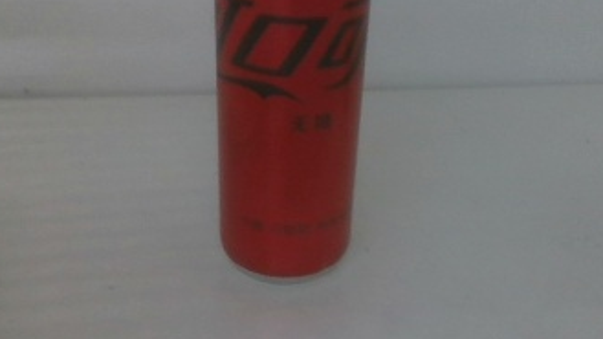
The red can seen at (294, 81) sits 289 millimeters from the camera.
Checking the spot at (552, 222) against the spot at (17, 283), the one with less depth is the spot at (17, 283).
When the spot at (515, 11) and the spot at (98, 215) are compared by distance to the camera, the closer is the spot at (98, 215).
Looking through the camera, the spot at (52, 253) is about 365 millimeters away.
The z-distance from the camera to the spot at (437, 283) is 357 millimeters.
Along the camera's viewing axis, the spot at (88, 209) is 396 millimeters out.
